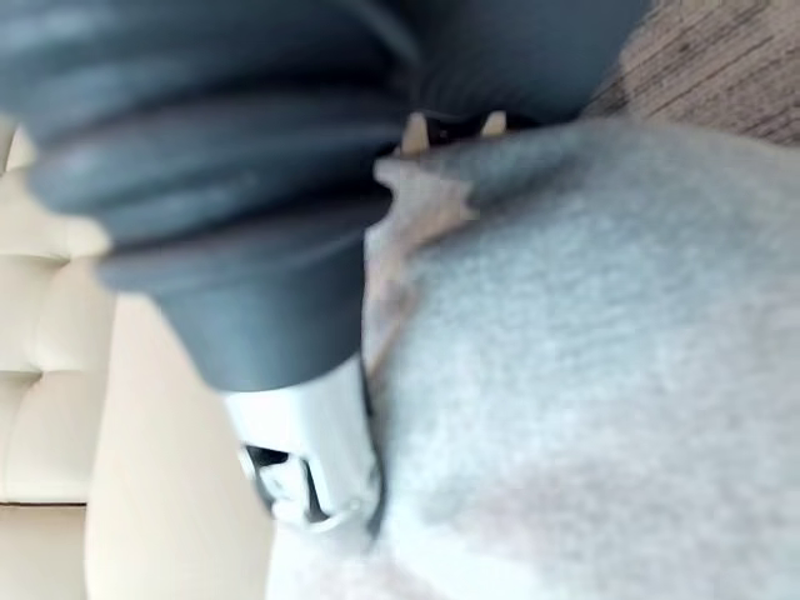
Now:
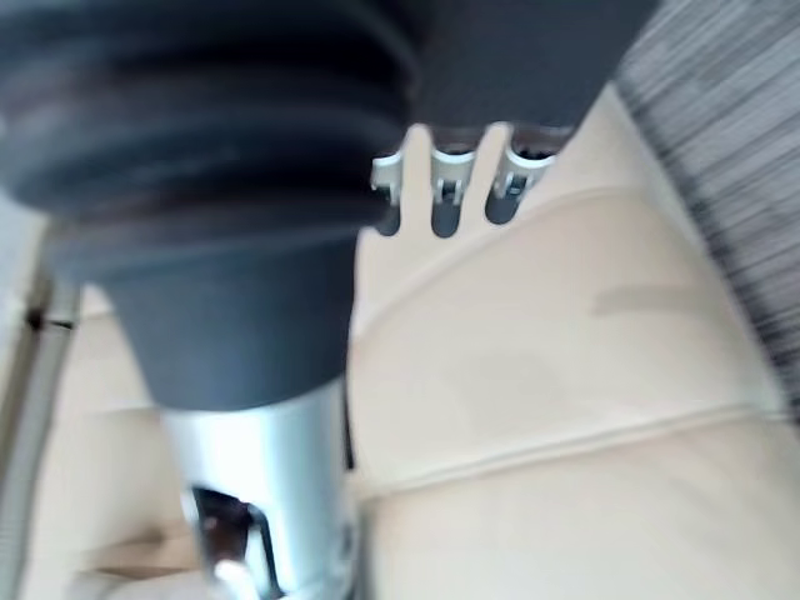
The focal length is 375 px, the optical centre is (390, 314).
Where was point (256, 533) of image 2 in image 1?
on the gripper
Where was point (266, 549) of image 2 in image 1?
on the gripper
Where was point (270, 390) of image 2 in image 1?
on the gripper
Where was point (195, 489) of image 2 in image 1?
on the gripper
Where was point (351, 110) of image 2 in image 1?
on the gripper
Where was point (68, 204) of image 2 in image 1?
on the gripper
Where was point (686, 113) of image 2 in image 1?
out of view
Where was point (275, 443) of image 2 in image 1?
on the gripper
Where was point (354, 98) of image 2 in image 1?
on the gripper
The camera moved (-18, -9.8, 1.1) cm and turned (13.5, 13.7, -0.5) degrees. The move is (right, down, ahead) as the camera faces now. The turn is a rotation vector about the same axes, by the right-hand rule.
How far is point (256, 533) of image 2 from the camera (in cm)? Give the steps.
Match in image 1: it moves with the camera, so can't triangulate
Depth by eye ≈ 6.8 cm
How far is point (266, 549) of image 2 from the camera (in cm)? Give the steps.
Match in image 1: it moves with the camera, so can't triangulate
Depth by eye ≈ 7.0 cm
